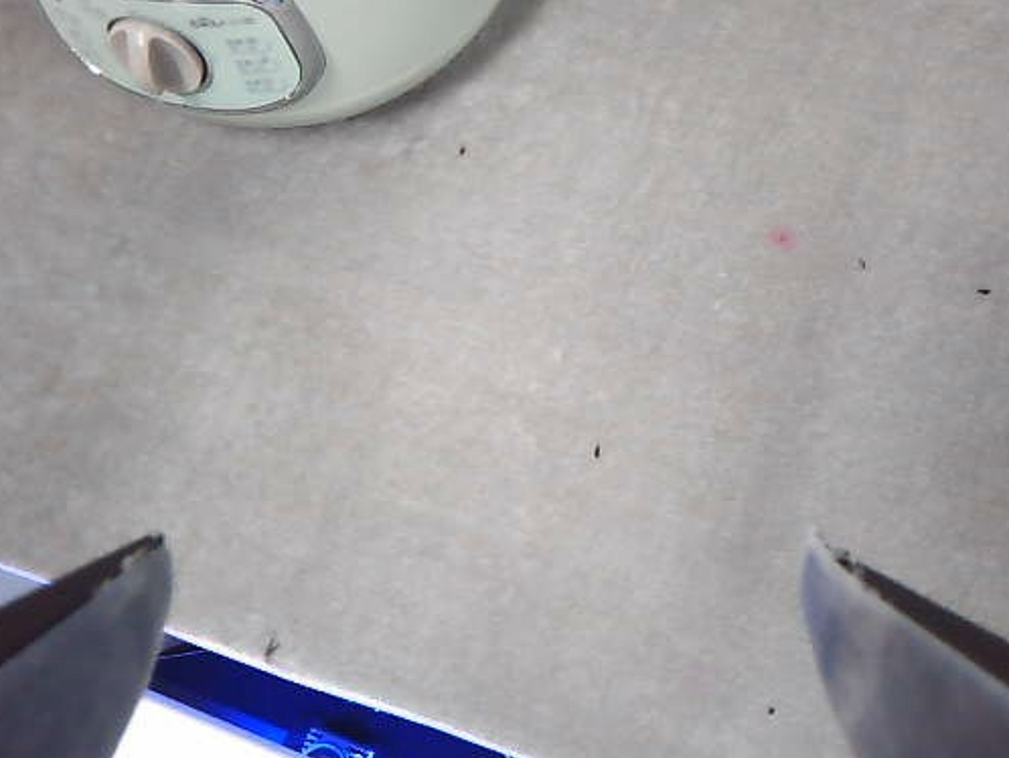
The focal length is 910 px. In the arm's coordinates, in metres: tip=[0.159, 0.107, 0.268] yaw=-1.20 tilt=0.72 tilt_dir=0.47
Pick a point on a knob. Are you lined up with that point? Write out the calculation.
Knob: pixel (157, 57)
Going straight down, the gripper lands at: (548, 662)
Gap right in the image ≈ -0.155 m
Gap up in the image ≈ 0.229 m
Image right, in the arm's axes = (cos(yaw), sin(yaw)) = (cos(-1.20), sin(-1.20)) = (0.362, -0.932)
Image up, in the arm's axes = (-sin(yaw), cos(yaw)) = (0.932, 0.362)
Move = gap right × image right + gap up × image up = -0.155 × (0.362, -0.932) + 0.229 × (0.932, 0.362) = (0.157, 0.227) m
Goal = tip + move = (0.159, 0.107) + (0.157, 0.227) = (0.316, 0.334) m
Distance to move = √(0.157² + 0.227²) = 0.276 m
Lined up (within 0.02 m)? 0.276 ≥ 0.02, so no
